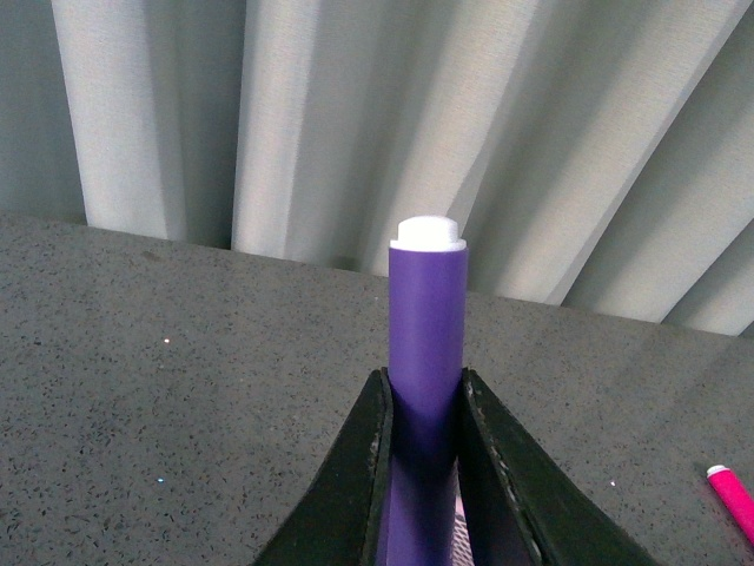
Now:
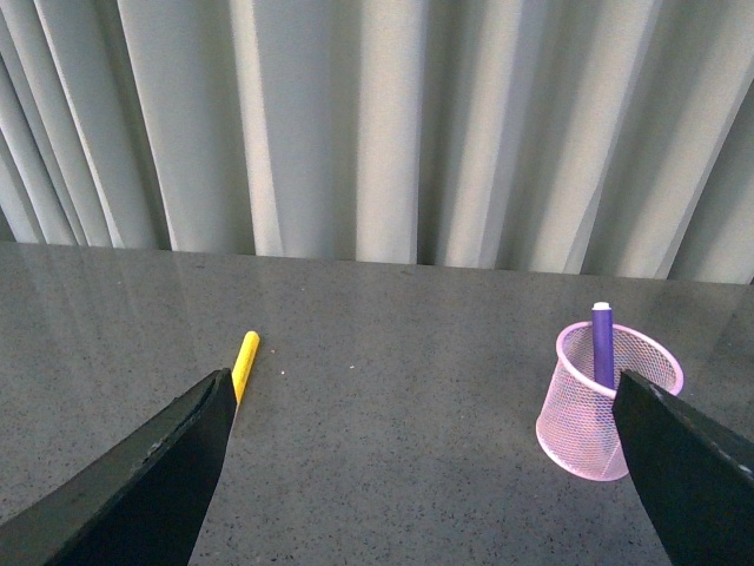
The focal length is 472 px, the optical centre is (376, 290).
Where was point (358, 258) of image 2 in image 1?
[88, 222]
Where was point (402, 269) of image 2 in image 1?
[147, 248]
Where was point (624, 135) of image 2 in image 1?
[532, 74]
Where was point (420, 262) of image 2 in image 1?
[194, 237]
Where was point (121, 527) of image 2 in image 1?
on the gripper
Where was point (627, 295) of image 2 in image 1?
[500, 331]
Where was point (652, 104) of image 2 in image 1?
[580, 29]
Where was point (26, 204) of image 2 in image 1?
out of view
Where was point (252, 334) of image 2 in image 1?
out of view
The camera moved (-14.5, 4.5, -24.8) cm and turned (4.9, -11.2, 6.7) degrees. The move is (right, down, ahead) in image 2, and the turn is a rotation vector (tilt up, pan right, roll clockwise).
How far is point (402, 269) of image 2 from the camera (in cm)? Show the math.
Same point in image 1: (147, 248)
Lens distortion: small
With the camera's turn undone = (147, 248) rotated by (-4.9, 11.2, -6.7) degrees = (252, 310)
Parallax in x = 252 − 402 = -150 px
Pixels from centre = 252 − 376 = -124 px
Depth = (focal length × move right − pixels from centre × move ahead) ÷ parallax = (472 × (-14.5) − (-124) × (-24.8)) ÷ (-150) = (-6844 − 3075.2) ÷ (-150) = -9919.2 ÷ (-150) = 66.1 cm
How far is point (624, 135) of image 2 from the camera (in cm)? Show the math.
Same point in image 1: (532, 74)
Lens distortion: small
With the camera's turn undone = (532, 74) rotated by (-4.9, 11.2, -6.7) degrees = (608, 83)
Parallax in y = 83 − 135 = -52 px
Pixels from centre = 83 − 290 = -207 px
Depth = (focal length × move down − pixels from centre × move ahead) ÷ parallax = (472 × 4.5 − (-207) × (-24.8)) ÷ (-52) = (2124 − 5133.6) ÷ (-52) = -3009.6 ÷ (-52) = 57.9 cm
